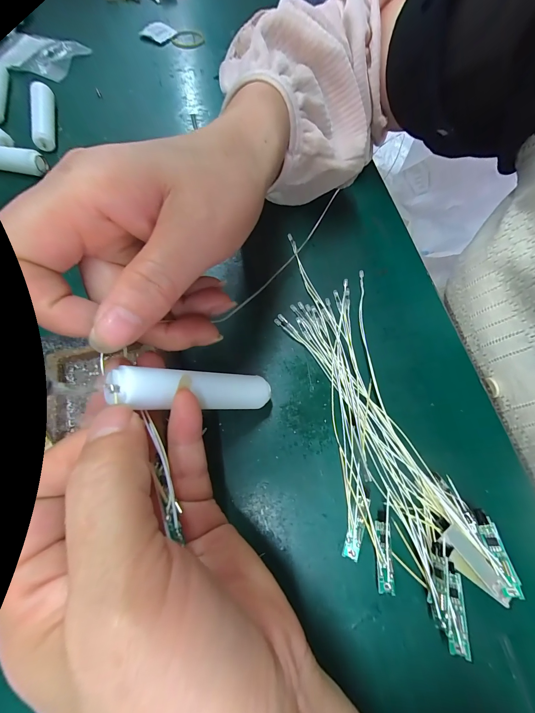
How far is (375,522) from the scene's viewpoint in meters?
0.163

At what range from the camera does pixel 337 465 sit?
6.92 inches

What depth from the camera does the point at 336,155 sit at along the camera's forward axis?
20.0 cm

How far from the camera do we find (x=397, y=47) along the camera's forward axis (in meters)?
0.205

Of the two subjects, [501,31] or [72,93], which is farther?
[72,93]

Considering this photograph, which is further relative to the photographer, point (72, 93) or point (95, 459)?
point (72, 93)

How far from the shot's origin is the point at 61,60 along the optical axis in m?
0.346

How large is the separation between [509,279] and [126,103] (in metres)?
0.427

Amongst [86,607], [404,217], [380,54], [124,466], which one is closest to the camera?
[86,607]

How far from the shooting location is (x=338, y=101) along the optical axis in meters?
0.202

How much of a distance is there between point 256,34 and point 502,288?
229mm

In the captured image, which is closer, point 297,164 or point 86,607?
point 86,607

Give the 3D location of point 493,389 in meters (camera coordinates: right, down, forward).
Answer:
(0.167, 0.025, 0.213)

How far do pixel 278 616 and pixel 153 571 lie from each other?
0.055 meters

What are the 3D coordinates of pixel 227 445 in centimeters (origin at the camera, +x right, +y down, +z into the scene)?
(-2.5, 5.5, 17.8)

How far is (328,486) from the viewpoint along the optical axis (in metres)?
0.171

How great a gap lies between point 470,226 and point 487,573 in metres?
0.722

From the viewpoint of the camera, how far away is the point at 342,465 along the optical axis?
0.173 m

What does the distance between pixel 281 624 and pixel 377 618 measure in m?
0.088

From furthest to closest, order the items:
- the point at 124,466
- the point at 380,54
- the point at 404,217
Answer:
the point at 404,217
the point at 380,54
the point at 124,466

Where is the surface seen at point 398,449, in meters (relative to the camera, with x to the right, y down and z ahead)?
(0.079, 0.056, 0.173)

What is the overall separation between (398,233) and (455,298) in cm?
7.6

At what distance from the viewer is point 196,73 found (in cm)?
34.8
